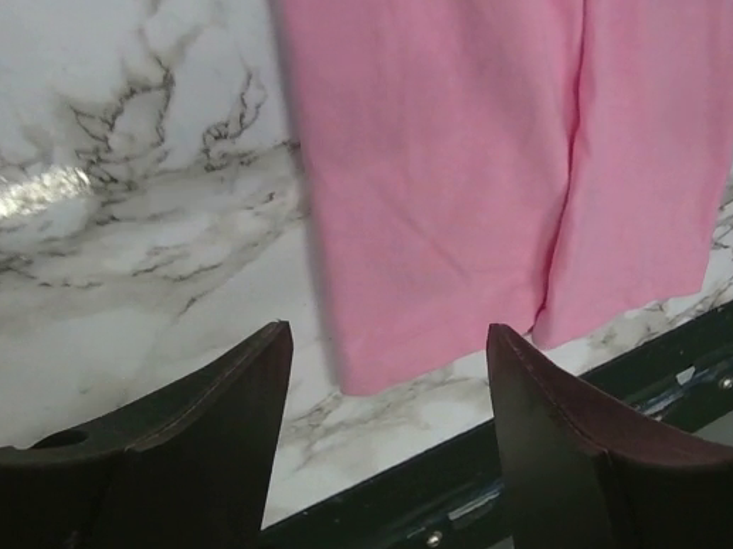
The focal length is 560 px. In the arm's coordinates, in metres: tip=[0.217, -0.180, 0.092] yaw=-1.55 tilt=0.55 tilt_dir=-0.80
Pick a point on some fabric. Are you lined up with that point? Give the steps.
Fabric: at (523, 88)
Going straight down, the gripper lands at: (311, 222)
Error right in the image: about 0.081 m
Error up in the image: about 0.045 m
Image right, in the arm's axes = (cos(yaw), sin(yaw)) = (cos(-1.55), sin(-1.55)) = (0.021, -1.000)
Image up, in the arm's axes = (-sin(yaw), cos(yaw)) = (1.000, 0.021)
Move = error right * image right + error up * image up = 0.081 * (0.021, -1.000) + 0.045 * (1.000, 0.021) = (0.047, -0.080) m
New position = tip + move = (0.217, -0.180) + (0.047, -0.080) = (0.264, -0.260) m
Distance to move = sqrt(0.047^2 + (-0.080)^2) = 0.093 m
Lined up (within 0.02 m)? 0.093 >= 0.02, so no
